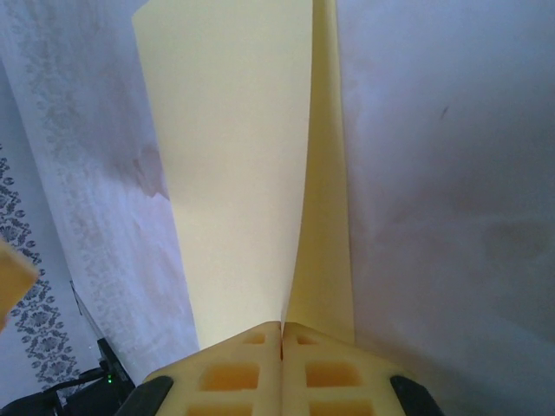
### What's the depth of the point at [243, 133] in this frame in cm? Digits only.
10.1

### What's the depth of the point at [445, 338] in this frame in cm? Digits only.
6.9

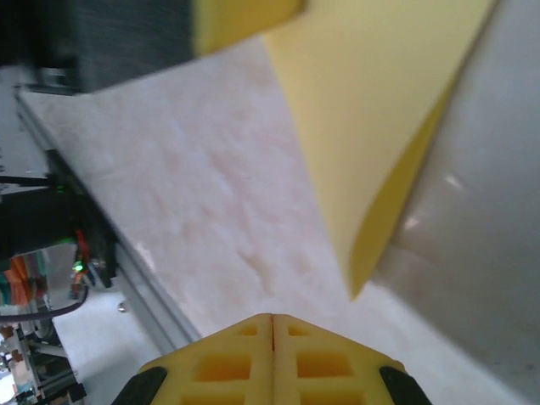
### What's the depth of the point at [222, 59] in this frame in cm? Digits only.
14.1

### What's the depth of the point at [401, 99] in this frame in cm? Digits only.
9.0

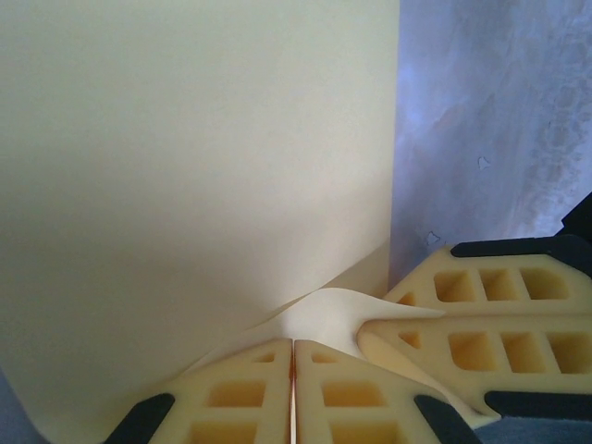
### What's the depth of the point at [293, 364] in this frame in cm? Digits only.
8.2

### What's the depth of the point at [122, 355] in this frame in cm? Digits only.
6.4

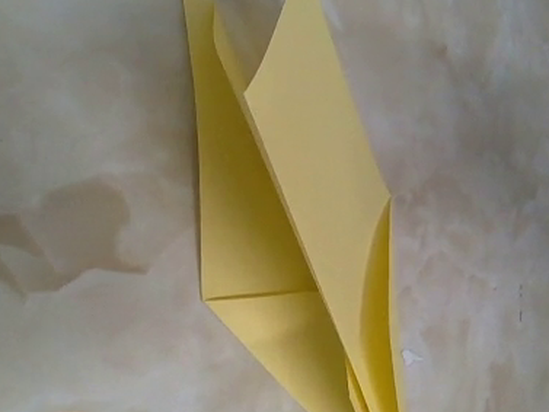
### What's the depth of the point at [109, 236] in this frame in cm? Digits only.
15.6

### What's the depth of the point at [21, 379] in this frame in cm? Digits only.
13.5

